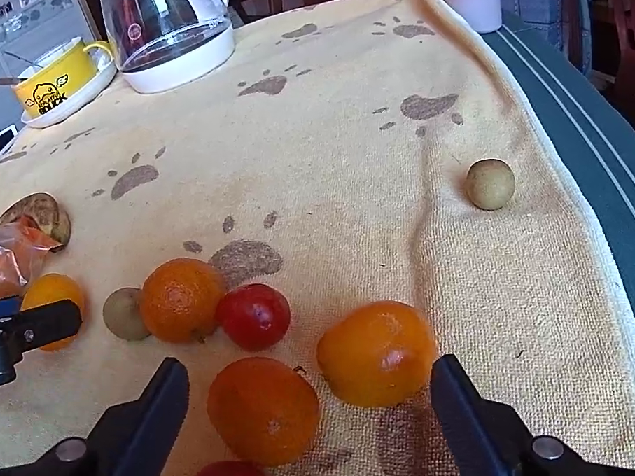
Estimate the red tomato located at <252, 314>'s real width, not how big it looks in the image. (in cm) 2.9 cm
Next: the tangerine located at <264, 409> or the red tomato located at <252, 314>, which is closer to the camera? the tangerine
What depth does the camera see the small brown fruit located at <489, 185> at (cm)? 19.2 cm
